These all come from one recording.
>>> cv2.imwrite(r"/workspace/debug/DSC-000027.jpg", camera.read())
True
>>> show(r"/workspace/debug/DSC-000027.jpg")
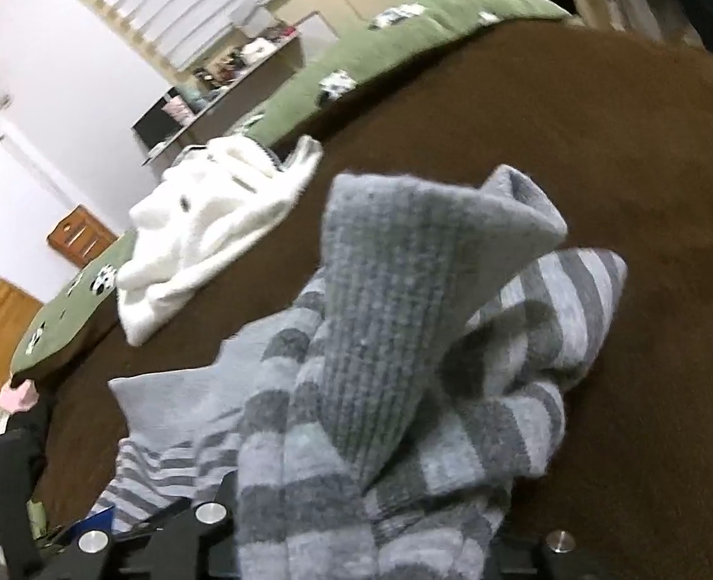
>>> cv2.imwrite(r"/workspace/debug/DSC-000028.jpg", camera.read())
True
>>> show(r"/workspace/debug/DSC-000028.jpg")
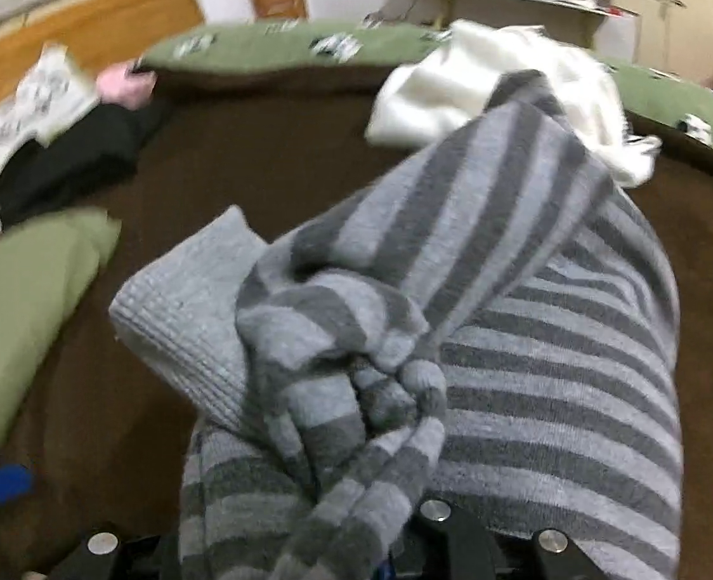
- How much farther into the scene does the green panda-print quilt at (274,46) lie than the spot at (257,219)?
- about 35.6 centimeters
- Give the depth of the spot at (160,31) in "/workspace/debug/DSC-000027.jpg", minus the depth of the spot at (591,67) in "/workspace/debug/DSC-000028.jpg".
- 114.1 centimeters
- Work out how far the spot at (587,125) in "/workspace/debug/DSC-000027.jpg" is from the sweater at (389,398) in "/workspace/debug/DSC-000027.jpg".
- about 35.4 centimeters
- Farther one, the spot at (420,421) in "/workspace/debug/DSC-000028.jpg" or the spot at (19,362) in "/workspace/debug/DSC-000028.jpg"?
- the spot at (19,362) in "/workspace/debug/DSC-000028.jpg"
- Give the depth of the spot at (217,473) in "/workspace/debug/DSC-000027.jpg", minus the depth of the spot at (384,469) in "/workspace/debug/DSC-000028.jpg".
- 13.8 centimeters
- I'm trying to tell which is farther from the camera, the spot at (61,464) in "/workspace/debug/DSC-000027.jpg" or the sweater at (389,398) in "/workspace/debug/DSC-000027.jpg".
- the spot at (61,464) in "/workspace/debug/DSC-000027.jpg"
